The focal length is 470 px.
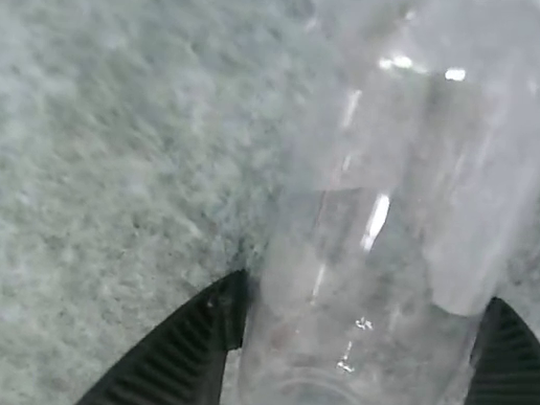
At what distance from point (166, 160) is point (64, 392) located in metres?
0.077

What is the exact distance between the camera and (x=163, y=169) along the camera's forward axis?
11.2 centimetres

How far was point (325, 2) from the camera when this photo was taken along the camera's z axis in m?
0.099

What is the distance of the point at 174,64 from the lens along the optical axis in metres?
0.104

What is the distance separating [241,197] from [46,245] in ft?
0.164

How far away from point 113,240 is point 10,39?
0.160 ft

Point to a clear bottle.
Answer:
[441, 128]

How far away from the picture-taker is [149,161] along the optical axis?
0.112 m

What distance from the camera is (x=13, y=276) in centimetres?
12.4

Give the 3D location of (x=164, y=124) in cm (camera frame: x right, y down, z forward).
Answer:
(-2.4, -1.8, 10.8)

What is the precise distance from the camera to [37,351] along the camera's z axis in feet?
0.430

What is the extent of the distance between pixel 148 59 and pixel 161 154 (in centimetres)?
2.1

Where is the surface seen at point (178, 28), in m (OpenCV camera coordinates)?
(-0.019, -0.036, 0.101)

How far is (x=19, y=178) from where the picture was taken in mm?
114

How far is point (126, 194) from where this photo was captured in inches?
4.51
